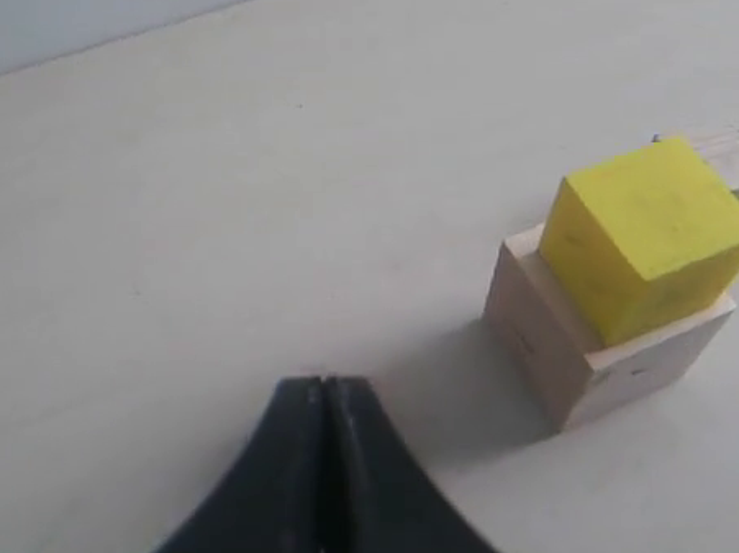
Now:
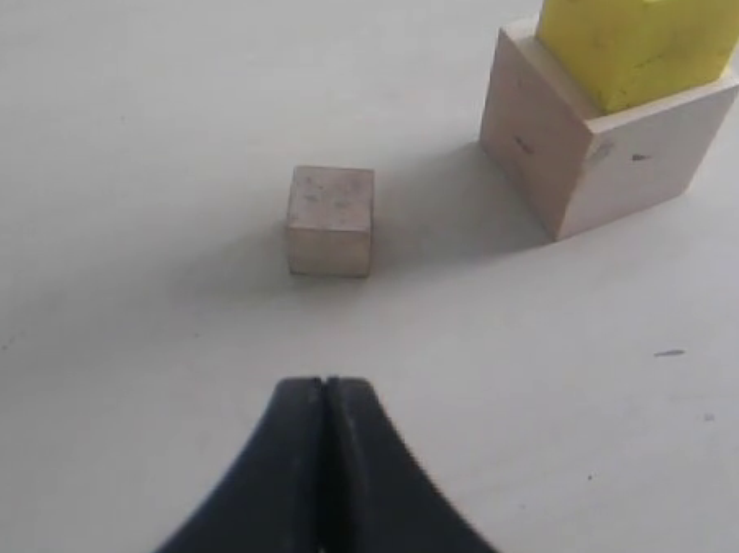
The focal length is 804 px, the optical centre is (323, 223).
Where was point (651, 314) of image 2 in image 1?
[649, 517]
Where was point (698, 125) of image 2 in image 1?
[694, 340]
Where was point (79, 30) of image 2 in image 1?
[95, 189]
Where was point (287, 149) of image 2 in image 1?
[299, 327]
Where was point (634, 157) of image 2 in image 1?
[633, 372]
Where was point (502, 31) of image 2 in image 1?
[504, 245]
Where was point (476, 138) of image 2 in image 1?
[480, 315]
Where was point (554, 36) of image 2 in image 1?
[556, 260]
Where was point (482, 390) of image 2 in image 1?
out of view
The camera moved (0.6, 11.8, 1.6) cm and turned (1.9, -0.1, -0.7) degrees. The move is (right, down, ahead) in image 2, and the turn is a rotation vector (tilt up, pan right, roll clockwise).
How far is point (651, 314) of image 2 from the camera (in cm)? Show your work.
Same point in image 1: (649, 517)
Lens distortion: small
Corrected for the turn = (649, 517) rotated by (-1.9, 0.1, 0.7) degrees = (651, 552)
Shift in y = 552 - 314 = 238 px
Pixels from centre = 552 - 223 = 329 px
Depth = (focal length × move down - pixels from centre × move ahead) / shift = (804 × 11.8 - 329 × 1.6) / 238 = (9487.2 - 526.4) / 238 = 8960.8 / 238 = 37.7 cm
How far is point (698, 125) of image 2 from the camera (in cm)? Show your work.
Same point in image 1: (694, 340)
Lens distortion: small
Corrected for the turn = (694, 340) rotated by (-1.9, 0.1, 0.7) degrees = (696, 372)
Shift in y = 372 - 125 = 247 px
Pixels from centre = 372 - 223 = 149 px
Depth = (focal length × move down - pixels from centre × move ahead) / shift = (804 × 11.8 - 149 × 1.6) / 247 = (9487.2 - 238.4) / 247 = 9248.8 / 247 = 37.4 cm
